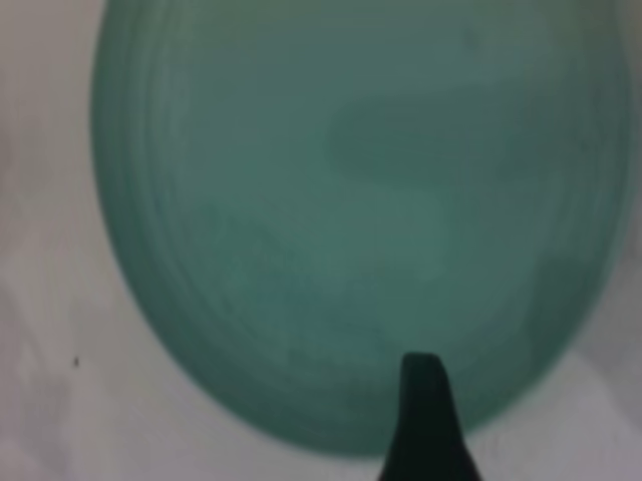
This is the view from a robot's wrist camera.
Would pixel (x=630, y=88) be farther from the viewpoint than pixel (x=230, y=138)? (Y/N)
N
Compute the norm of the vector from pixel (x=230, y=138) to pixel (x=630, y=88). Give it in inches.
They're about 5.5 inches apart.
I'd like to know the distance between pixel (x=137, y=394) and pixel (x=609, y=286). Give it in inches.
It comes to 8.8 inches.
